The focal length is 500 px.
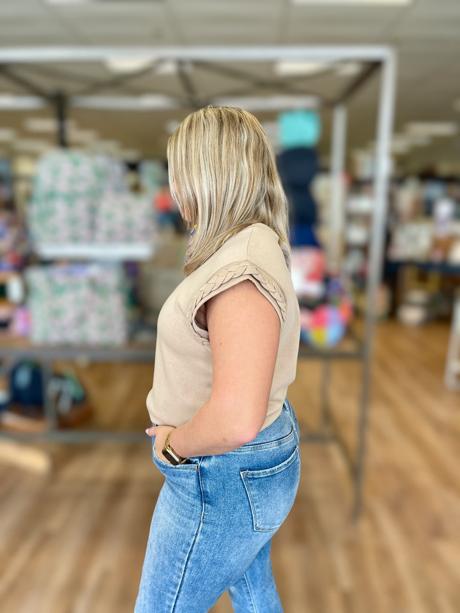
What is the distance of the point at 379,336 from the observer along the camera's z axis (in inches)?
244

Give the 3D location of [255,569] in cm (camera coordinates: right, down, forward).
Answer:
(5, 54, 102)

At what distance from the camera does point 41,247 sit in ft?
7.16

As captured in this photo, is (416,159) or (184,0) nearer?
(184,0)

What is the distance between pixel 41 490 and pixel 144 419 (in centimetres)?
96

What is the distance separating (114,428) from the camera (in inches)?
130

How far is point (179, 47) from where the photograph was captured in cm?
194

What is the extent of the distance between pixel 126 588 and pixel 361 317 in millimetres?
5035

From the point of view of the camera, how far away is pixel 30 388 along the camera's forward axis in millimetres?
2943

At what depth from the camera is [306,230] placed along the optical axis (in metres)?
2.44

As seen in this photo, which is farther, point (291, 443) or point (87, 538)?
point (87, 538)

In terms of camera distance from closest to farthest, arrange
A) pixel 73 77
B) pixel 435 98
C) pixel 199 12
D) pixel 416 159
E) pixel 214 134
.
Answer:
pixel 214 134 → pixel 73 77 → pixel 199 12 → pixel 435 98 → pixel 416 159

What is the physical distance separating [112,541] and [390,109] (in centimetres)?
215

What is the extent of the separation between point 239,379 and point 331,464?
8.10 ft

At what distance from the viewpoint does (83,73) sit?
6445mm

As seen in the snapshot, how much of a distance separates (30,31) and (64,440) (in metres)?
4.31

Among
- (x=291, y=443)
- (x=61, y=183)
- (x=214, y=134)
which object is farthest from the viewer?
(x=61, y=183)

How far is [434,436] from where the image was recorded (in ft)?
10.9

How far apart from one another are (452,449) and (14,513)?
8.29 feet

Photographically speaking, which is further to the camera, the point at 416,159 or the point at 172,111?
the point at 416,159

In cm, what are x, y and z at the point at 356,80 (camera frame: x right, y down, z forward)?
(57, -103, 227)

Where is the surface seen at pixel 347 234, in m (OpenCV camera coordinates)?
(1.87, -1.15, 7.98)

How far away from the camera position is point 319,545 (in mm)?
2189
